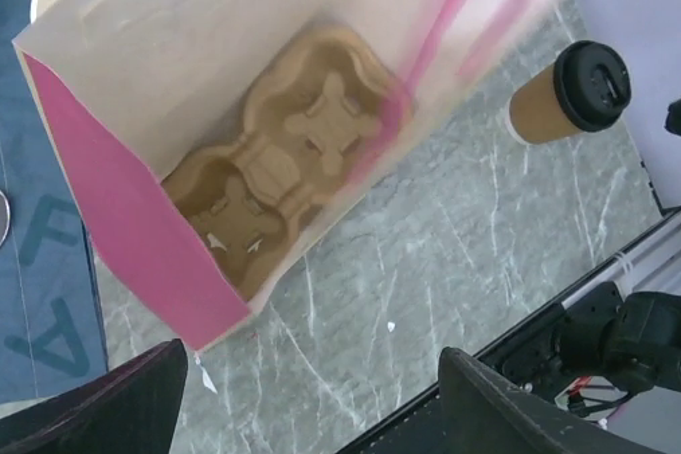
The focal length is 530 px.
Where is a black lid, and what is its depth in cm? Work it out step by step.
Location: (591, 75)
Opposite edges: (578, 42), (606, 127)
Size in the image = √((606 − 578)² + (127 − 42)²) = 89 px
Actual size ≈ 8.6 cm
Depth = focal length × actual size / size in the image = 530 × 8.6 / 89 = 51.2 cm
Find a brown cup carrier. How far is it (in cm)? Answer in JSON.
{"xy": [247, 192], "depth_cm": 38.4}
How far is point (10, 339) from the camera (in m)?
0.376
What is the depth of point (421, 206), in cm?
52.8
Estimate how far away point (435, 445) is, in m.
0.513
